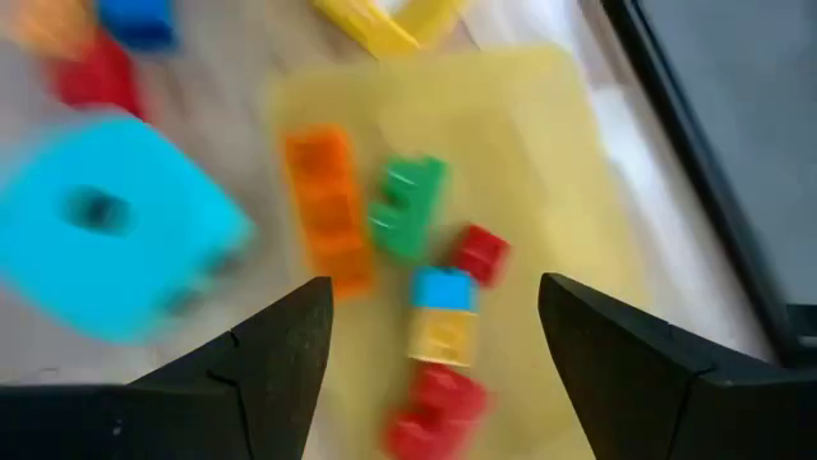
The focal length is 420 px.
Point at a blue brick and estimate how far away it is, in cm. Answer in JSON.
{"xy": [443, 285], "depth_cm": 24.4}
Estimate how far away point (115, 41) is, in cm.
23.9
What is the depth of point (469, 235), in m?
0.266
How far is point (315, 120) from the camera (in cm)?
27.7
